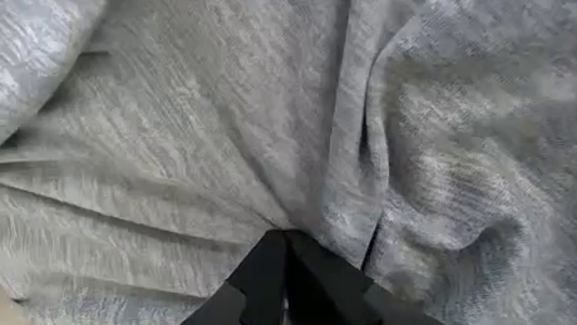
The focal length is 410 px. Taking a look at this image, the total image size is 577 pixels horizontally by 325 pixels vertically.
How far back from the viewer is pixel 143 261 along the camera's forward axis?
4.57 inches

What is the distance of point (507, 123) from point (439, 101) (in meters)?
0.017

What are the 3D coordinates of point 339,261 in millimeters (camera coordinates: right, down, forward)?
(10, 21, 85)

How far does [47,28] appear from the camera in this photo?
0.311ft

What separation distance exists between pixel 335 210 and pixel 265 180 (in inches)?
0.79

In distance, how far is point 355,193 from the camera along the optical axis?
0.326 feet

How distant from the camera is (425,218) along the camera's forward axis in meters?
0.100

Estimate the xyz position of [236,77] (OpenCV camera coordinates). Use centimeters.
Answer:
(-1.3, -2.1, 10.0)

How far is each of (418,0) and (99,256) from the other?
0.109m

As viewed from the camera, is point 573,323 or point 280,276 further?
point 573,323

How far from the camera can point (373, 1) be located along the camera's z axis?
91 mm

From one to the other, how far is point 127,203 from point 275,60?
2.27 inches

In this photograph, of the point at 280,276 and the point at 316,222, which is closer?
the point at 280,276

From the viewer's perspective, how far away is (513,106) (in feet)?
0.316

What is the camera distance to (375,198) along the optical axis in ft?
0.324

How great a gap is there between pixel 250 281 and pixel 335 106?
0.156 ft

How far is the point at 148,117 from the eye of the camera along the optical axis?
10.6 centimetres

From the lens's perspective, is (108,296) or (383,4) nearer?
(383,4)

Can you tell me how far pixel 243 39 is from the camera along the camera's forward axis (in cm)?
9.7

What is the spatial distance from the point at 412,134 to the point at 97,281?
100 millimetres

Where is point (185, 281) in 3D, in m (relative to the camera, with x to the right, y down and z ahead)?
(-0.030, 0.035, 0.116)
